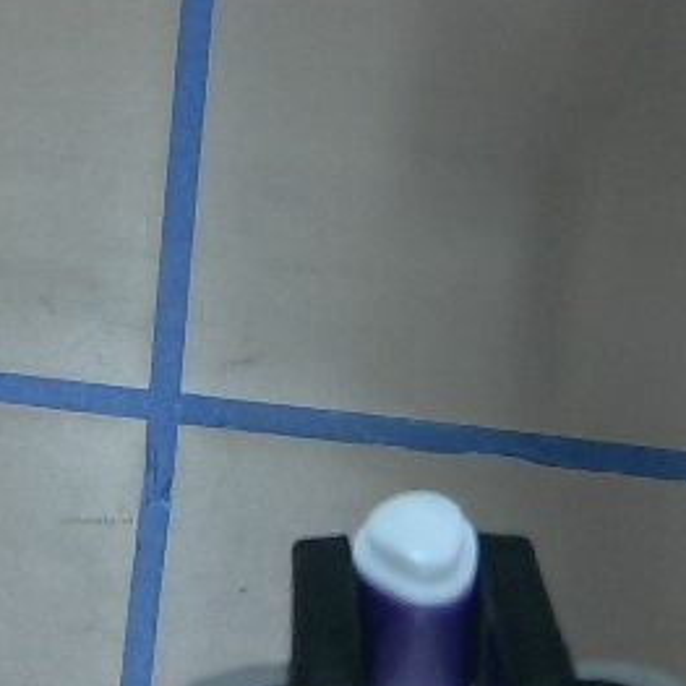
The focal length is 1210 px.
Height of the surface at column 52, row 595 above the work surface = 0.000 m
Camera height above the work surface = 0.380 m
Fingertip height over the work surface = 0.226 m
